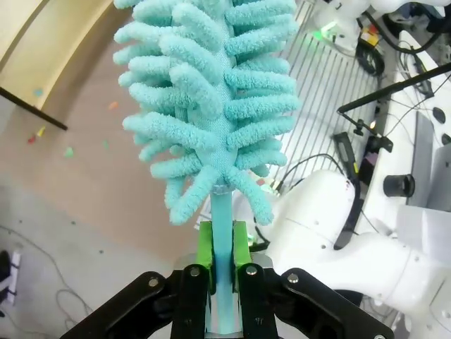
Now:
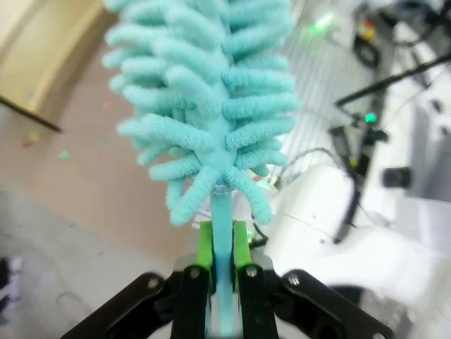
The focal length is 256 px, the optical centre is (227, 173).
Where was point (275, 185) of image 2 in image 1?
[277, 189]
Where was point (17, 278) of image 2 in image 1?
[16, 273]
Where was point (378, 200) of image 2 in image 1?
[381, 207]
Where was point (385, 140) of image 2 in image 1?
[389, 147]
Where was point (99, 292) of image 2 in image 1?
[98, 290]
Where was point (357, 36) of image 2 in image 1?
[360, 42]
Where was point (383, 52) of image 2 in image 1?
[386, 59]
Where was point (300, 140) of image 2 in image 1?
[303, 145]
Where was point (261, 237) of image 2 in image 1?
[262, 241]
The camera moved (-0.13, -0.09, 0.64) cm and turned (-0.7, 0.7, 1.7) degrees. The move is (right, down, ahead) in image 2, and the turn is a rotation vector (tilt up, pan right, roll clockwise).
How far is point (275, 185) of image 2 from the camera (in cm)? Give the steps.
Same point in image 1: (277, 189)
Lens distortion: small
With the camera's turn undone = (277, 189) rotated by (0.7, -0.7, -1.7) degrees = (274, 184)
Parallax in x = 274 − 275 = -1 px, too small to triangulate
Estimated depth ≈ 78.6 cm
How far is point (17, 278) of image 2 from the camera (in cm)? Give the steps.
Same point in image 1: (16, 273)
Lens distortion: too large to triangulate
Estimated depth ≈ 123.7 cm
